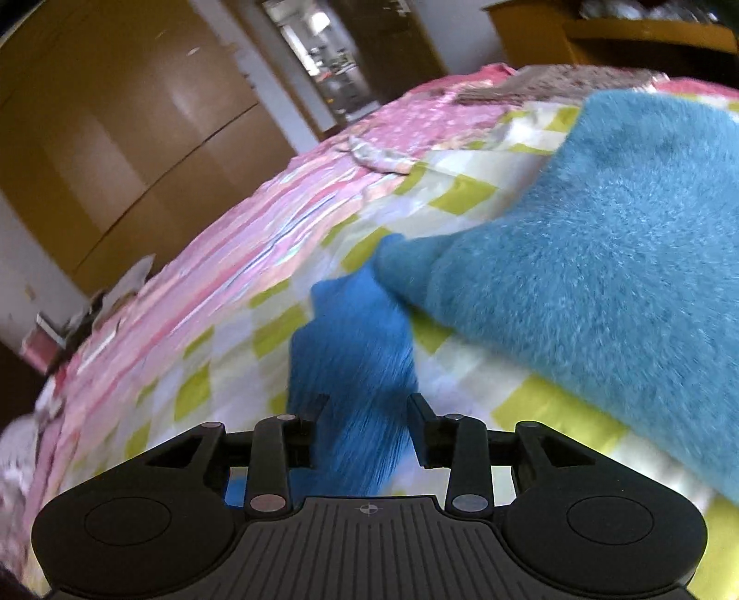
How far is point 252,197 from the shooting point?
929 millimetres

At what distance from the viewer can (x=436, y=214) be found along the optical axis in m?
0.31

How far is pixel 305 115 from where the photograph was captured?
223.4cm

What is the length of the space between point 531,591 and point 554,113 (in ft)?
1.66

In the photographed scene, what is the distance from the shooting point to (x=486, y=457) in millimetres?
72

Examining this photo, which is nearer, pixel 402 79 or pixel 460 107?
pixel 460 107

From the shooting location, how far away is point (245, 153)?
5.883 feet

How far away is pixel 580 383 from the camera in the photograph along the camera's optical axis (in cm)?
11.1

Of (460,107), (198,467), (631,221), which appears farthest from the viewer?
(460,107)

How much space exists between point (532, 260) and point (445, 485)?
4.10 inches

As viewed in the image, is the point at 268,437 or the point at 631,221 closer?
the point at 268,437

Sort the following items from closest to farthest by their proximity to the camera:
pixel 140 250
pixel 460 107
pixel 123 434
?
pixel 123 434 < pixel 460 107 < pixel 140 250

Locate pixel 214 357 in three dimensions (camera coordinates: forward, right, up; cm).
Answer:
(32.9, -15.9, -4.0)

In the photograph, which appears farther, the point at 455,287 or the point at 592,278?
the point at 455,287

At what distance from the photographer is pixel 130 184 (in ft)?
5.14

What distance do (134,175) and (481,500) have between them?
7.326 feet

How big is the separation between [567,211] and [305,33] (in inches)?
192.96

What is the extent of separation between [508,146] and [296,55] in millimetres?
3868

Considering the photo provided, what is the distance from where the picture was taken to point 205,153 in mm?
1689

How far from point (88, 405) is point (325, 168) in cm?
74.7

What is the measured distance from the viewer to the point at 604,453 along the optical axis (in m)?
0.11

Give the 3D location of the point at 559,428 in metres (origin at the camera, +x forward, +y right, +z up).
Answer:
(0.129, 0.083, -0.048)

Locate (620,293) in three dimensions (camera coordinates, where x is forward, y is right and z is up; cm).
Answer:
(9.6, 8.6, 0.9)
